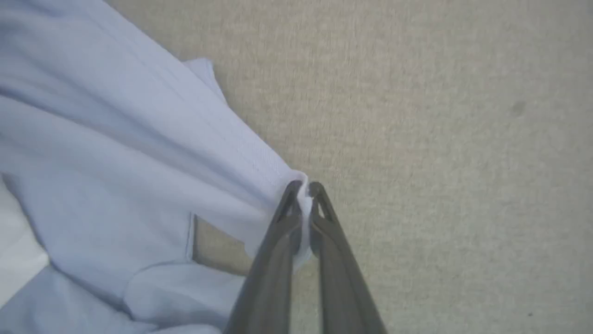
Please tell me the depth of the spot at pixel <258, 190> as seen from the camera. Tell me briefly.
About 12.6 cm from the camera.
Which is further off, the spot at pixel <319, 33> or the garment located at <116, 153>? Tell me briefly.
The spot at pixel <319, 33> is farther.
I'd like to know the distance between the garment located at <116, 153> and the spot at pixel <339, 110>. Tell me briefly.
Straight line: 13.7 cm.
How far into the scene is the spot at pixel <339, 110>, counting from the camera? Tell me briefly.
Around 14.8 cm.
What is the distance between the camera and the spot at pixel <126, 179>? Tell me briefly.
13.4 cm, roughly.
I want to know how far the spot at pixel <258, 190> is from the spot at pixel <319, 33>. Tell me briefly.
Just about 11.3 cm.
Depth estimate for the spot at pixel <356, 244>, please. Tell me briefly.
Maybe 14.5 cm.
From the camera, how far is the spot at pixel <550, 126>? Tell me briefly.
The camera is 15.0 cm from the spot at pixel <550, 126>.
